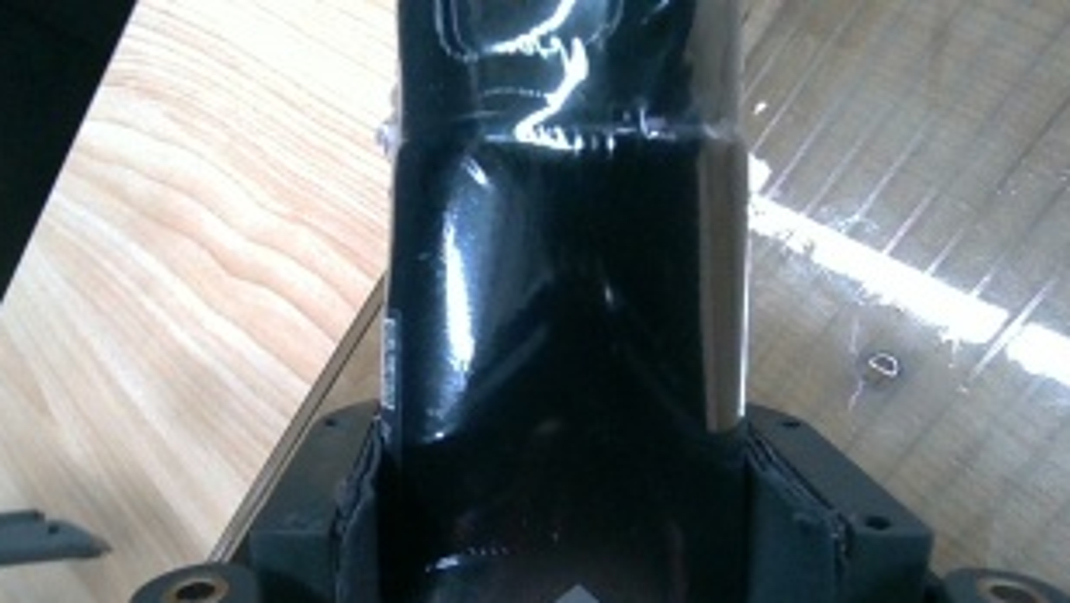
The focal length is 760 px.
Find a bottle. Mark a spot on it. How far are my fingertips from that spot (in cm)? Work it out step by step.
Where the fingertips would meet: at (550, 459), depth ≈ 11.2 cm
Bottle: at (559, 483), depth ≈ 7.9 cm
Ahead = object depth - fingertip depth = 7.9 - 11.2 = -3.3 cm
Right of the fingertips ≈ -0.2 cm
Down from the fingertips ≈ 0.1 cm
Total distance = sqrt(ahead^2 + right^2 + down^2) = sqrt((-3.3)^2 + (-0.2)^2 + 0.1^2) = 3.3 cm
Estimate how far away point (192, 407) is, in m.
0.28
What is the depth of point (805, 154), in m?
0.18
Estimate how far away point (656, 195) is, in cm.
7.5
